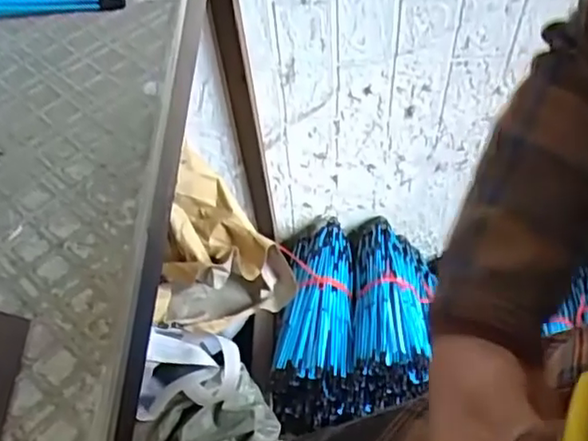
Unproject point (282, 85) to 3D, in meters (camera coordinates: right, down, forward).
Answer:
(-0.012, -0.184, 0.894)

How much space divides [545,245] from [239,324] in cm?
67.0

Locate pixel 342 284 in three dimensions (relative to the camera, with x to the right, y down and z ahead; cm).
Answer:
(8.2, 10.5, 100.7)

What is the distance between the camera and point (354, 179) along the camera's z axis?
1035 mm

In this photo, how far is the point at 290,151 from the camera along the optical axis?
3.263 ft

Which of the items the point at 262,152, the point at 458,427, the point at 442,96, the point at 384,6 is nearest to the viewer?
the point at 458,427

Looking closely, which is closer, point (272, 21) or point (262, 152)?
point (272, 21)

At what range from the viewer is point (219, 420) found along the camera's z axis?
0.878 m

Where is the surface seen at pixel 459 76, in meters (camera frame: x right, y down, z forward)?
(0.231, -0.197, 0.867)

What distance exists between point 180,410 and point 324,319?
0.250 meters

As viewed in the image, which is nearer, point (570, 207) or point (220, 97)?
point (570, 207)

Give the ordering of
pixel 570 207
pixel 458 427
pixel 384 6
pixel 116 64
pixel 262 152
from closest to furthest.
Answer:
pixel 458 427 < pixel 570 207 < pixel 116 64 < pixel 384 6 < pixel 262 152

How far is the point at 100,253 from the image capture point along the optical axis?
0.341 metres

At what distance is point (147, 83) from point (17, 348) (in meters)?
0.196

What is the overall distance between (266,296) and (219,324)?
99mm

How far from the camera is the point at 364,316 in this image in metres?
0.957

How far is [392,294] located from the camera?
3.188 ft

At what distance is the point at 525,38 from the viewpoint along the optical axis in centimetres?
81.2

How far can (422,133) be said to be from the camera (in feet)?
3.121

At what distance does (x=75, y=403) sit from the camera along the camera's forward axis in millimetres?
287

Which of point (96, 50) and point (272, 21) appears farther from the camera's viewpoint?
point (272, 21)

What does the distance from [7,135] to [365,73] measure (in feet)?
1.857

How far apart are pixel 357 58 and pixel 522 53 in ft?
0.723
